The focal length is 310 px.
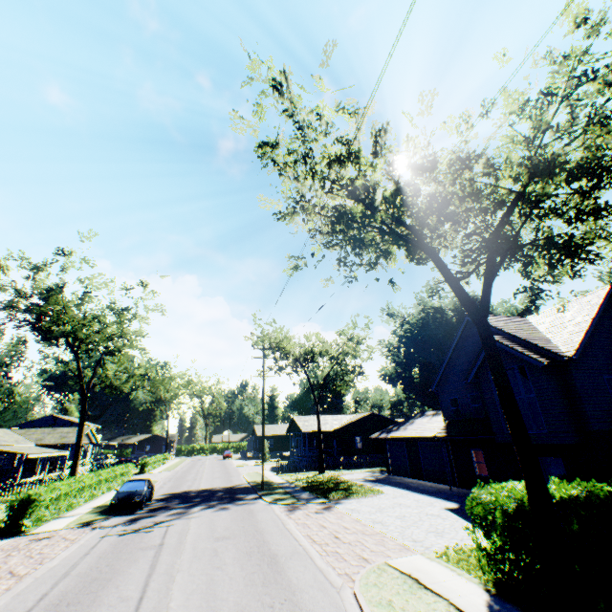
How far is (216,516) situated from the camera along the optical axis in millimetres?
16781

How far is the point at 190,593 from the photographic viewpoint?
848 cm

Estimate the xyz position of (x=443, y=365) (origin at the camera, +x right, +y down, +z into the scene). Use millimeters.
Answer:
(10552, 4596, 23531)

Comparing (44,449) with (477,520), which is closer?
(477,520)

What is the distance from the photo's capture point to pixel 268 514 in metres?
16.6

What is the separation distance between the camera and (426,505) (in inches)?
676

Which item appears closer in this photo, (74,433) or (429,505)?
(429,505)

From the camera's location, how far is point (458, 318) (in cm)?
5172

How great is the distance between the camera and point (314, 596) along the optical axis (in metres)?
8.00

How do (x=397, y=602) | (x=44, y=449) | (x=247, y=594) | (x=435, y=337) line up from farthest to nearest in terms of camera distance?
(x=435, y=337) → (x=44, y=449) → (x=247, y=594) → (x=397, y=602)

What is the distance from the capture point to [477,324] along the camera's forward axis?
34.9 ft

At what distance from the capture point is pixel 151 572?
32.8 feet

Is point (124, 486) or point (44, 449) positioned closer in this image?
point (124, 486)

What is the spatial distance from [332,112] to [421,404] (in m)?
56.5

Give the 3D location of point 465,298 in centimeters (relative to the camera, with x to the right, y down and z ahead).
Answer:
(587, -26, 1129)

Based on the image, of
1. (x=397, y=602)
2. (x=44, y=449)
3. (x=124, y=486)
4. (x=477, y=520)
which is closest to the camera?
(x=397, y=602)

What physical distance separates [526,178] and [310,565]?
15.5m

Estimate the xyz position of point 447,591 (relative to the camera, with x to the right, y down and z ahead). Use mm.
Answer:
(3572, 7229, 7750)

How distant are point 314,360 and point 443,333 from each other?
25.7 meters

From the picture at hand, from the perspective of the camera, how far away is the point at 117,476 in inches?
1191

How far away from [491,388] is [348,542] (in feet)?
40.6

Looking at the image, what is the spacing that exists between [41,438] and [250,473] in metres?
30.9

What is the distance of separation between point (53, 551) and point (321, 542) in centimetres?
1089
